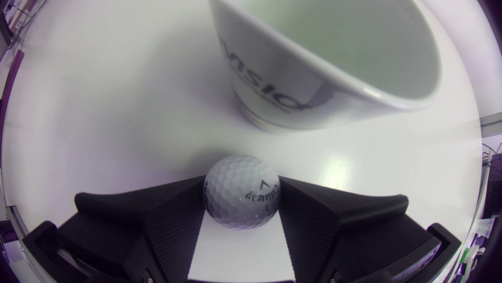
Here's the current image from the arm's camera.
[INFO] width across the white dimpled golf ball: 49 mm
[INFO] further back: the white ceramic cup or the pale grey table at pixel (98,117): The pale grey table
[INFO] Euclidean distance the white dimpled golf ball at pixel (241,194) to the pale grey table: 139 mm
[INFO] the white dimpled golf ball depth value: 100 mm
